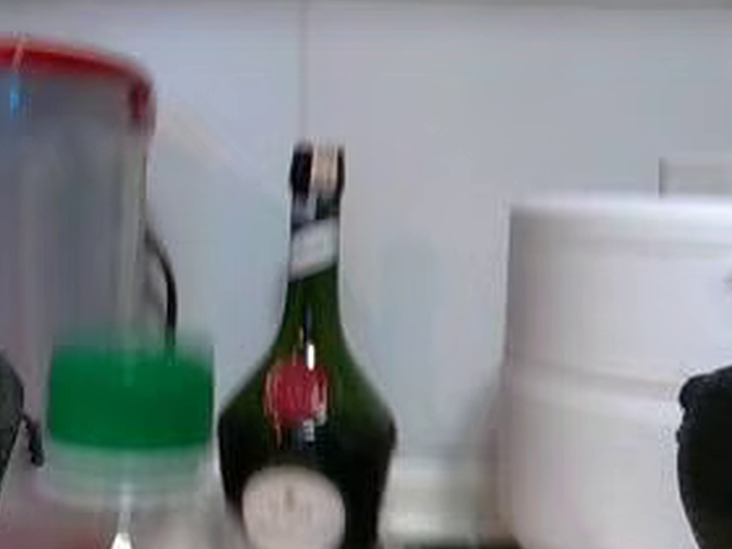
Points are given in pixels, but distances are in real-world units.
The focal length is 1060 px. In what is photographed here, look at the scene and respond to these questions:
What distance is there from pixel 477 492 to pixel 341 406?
14.6 centimetres

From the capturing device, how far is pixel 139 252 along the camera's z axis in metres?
0.53

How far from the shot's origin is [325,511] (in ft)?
1.79

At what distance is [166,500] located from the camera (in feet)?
0.60

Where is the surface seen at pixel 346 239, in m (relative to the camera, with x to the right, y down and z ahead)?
(-0.014, -0.022, 0.656)

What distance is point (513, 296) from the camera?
498 millimetres

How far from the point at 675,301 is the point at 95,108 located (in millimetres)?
263

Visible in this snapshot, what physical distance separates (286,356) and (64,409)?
39.0 centimetres

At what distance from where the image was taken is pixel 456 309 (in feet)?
2.17

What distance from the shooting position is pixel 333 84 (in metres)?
0.66

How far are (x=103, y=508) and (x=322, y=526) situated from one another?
380 mm

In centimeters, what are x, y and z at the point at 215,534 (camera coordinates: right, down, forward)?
(-2.8, 4.7, 19.0)

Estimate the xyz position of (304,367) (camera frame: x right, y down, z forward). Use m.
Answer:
(-0.034, 0.049, 0.560)

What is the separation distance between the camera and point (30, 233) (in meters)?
0.45

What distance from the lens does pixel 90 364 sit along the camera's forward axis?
17.7cm

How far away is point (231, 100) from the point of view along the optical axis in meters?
0.65
